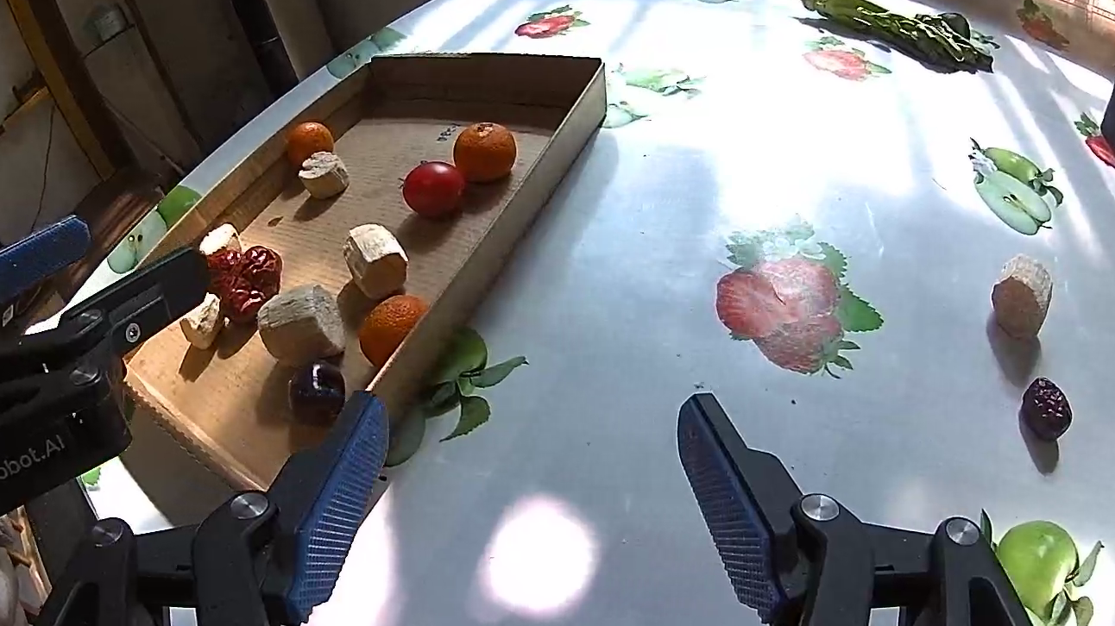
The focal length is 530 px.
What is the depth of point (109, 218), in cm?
101.9
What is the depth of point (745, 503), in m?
0.08
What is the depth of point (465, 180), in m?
0.29
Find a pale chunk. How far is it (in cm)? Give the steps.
Position in the image: (377, 261)
Edges: (351, 272), (402, 246)
Apparent size = √((402 - 351)² + (272 - 246)²) = 57 px
Actual size ≈ 2.6 cm
Distance = focal length · actual size / apparent size = 530 · 2.6 / 57 = 24.2 cm
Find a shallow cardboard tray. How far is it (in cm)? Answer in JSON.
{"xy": [397, 114], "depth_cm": 38.2}
